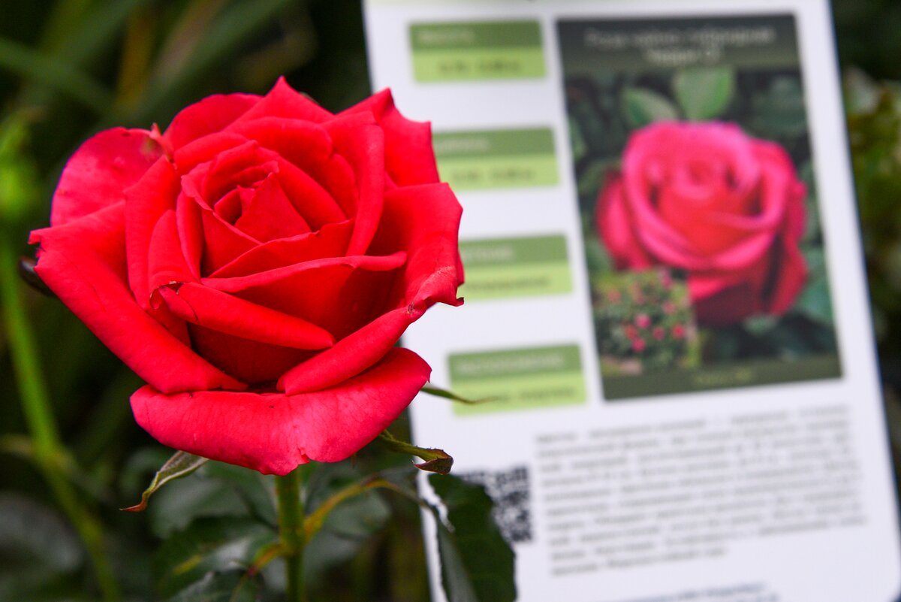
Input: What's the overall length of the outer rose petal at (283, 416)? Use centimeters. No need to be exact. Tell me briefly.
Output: 6 centimeters, roughly.
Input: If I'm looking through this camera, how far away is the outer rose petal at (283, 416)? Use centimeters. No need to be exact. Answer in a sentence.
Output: It's roughly 24 centimeters from the lens.
